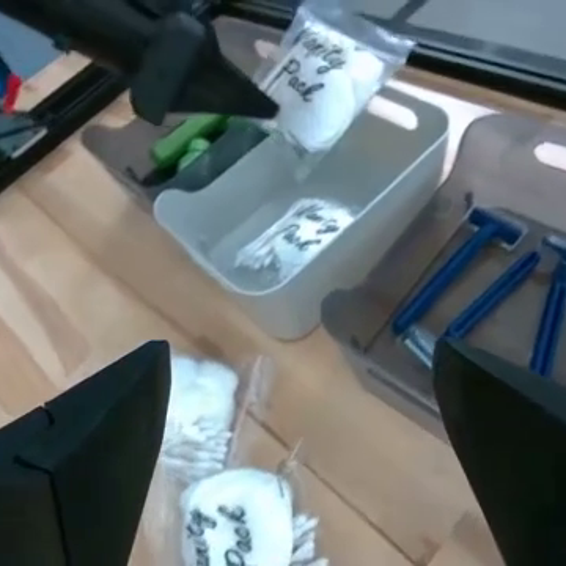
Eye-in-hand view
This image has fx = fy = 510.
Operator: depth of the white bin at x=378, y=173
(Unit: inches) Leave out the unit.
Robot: 17.4
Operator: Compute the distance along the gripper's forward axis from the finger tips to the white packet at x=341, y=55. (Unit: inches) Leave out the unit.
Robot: 10.5
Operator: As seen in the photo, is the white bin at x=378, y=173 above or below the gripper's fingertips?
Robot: above
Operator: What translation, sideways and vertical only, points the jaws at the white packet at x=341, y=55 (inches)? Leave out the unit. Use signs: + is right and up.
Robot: 1.5, 3.0
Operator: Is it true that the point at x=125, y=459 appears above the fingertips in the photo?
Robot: no
